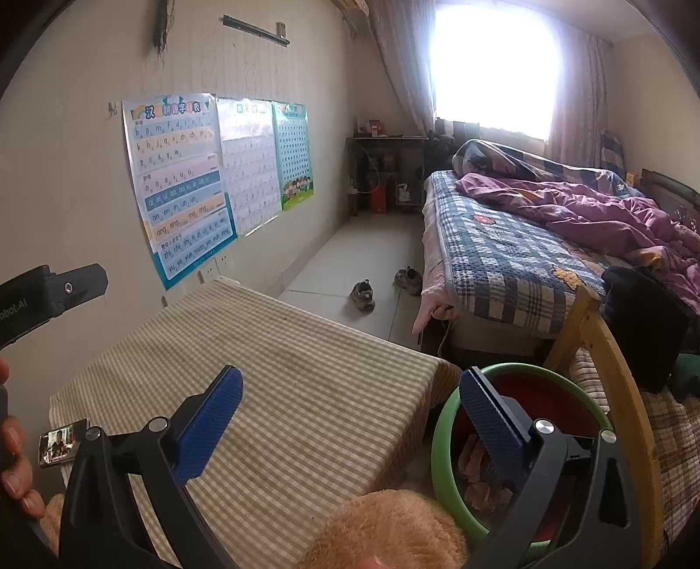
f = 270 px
Prompt: Is pixel (259, 414) located more distant from the camera compared to pixel (447, 122)?
Response: no

Prompt: Compute the depth of pixel (184, 236) in camera coordinates.
Response: 72.8 cm

Prompt: depth of the green bin near (442, 438)
Response: 22.2 cm

